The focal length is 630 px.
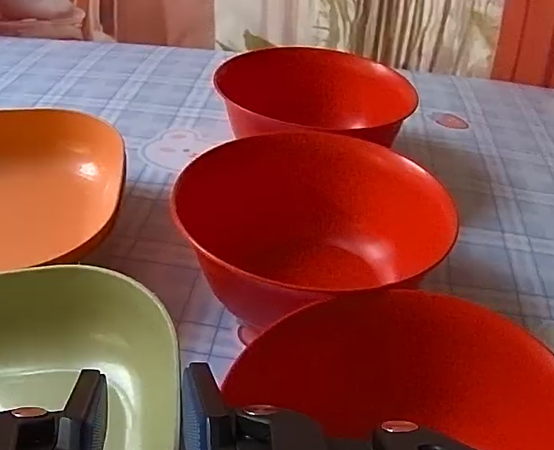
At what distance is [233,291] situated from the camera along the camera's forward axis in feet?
0.771

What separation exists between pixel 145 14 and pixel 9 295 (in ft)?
1.699

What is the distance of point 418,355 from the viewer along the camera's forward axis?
0.698 feet

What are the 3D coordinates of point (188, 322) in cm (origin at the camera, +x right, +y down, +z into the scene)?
(-3.7, 4.1, 26.5)

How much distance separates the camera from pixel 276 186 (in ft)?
0.981

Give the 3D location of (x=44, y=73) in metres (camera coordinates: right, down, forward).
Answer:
(-0.180, -0.121, 0.472)

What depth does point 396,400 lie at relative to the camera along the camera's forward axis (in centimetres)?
21.8

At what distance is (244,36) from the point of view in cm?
63.6

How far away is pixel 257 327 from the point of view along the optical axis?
0.249m

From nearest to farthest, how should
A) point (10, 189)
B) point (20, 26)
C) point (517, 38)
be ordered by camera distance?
point (10, 189) → point (517, 38) → point (20, 26)

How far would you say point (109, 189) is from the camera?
30.9cm

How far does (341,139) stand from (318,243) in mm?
50

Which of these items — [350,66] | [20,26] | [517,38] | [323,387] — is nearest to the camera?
[323,387]

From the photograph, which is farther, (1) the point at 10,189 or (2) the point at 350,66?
(2) the point at 350,66

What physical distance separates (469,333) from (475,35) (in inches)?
17.67

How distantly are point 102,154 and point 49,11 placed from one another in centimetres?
40.6

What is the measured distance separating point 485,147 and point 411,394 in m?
0.249

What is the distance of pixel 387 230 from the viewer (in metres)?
0.291

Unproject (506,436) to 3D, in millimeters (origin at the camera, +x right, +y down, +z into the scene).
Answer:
(81, 70, 201)

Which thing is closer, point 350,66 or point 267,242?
point 267,242

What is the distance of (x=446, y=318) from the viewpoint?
20.7 centimetres

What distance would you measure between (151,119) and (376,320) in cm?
25.8

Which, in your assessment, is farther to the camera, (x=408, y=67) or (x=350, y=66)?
(x=408, y=67)
